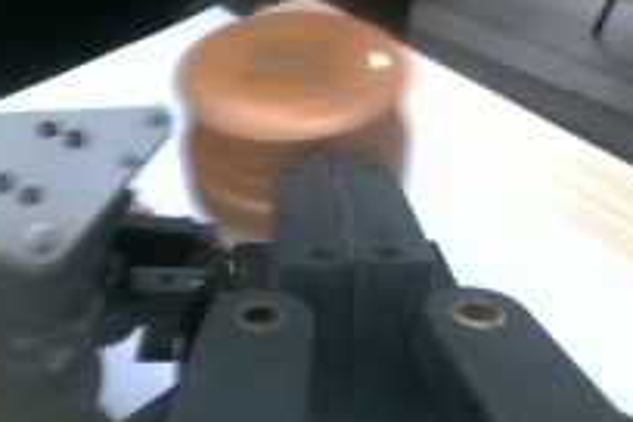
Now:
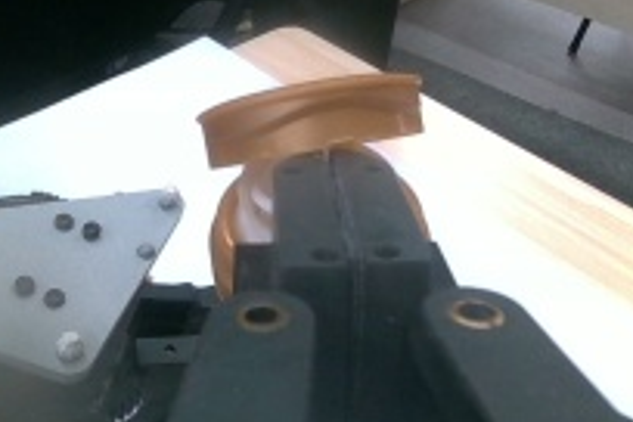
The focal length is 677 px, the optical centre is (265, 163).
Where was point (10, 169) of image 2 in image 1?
hidden
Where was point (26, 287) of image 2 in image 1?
[4, 183]
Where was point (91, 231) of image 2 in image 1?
[74, 138]
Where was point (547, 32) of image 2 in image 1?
[570, 13]
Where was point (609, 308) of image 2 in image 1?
[617, 266]
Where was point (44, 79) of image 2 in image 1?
[62, 56]
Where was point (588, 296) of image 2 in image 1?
[596, 254]
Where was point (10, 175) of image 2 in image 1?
hidden
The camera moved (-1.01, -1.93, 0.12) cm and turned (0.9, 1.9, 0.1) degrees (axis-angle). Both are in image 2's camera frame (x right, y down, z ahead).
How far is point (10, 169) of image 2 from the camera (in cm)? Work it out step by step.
Match in image 1: hidden, so can't triangulate
Depth ≈ 49.5 cm
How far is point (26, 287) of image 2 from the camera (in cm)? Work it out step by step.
Match in image 1: (4, 183)
Lens distortion: small
Without the rotation = (4, 183) rotated by (-0.9, -1.9, -0.1) degrees = (-22, 194)
Shift in y = 194 - 287 = -93 px
Pixels from centre = 194 - 163 = 31 px
Depth = (focal length × move down - pixels from centre × move ahead) / shift = (677 × (-1.93) - 31 × 0.12) / (-93) = (-1306.61 - 3.72) / (-93) = -1310.33 / (-93) = 14.1 cm
